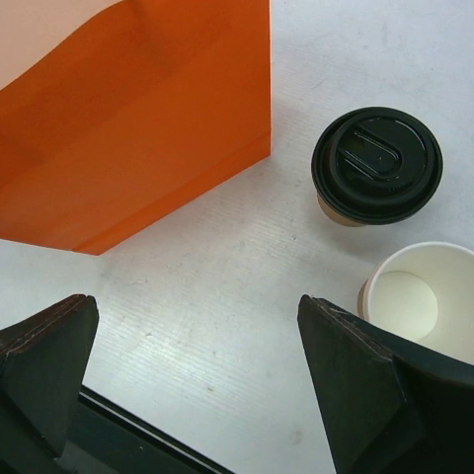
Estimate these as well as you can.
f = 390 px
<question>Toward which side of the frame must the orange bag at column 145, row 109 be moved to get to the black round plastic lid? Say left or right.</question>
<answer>right</answer>
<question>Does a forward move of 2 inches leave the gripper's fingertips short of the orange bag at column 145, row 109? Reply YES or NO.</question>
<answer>YES</answer>
